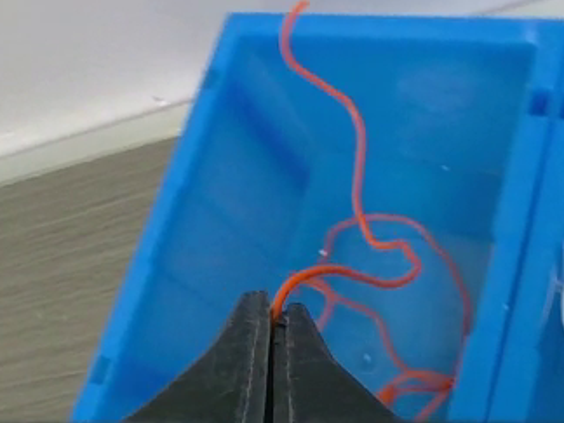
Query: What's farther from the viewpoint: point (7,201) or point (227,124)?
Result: Point (7,201) is the more distant one.
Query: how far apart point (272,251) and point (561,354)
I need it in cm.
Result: Straight line: 15.1 centimetres.
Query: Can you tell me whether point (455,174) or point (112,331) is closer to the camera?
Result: Point (112,331) is closer.
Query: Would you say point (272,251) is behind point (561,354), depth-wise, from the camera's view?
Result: yes
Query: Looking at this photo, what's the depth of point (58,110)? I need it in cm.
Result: Point (58,110) sits about 48.6 centimetres away.
